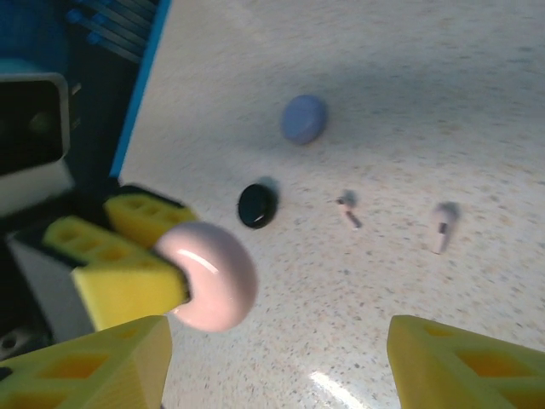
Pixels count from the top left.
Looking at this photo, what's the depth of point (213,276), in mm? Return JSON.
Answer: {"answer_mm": 126}
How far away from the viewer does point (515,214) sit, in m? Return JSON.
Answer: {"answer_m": 0.214}
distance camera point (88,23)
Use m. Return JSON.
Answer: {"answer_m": 0.616}
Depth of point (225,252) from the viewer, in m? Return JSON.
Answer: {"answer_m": 0.128}
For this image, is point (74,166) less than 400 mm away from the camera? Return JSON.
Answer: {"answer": false}
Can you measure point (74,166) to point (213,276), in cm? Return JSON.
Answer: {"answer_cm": 66.0}
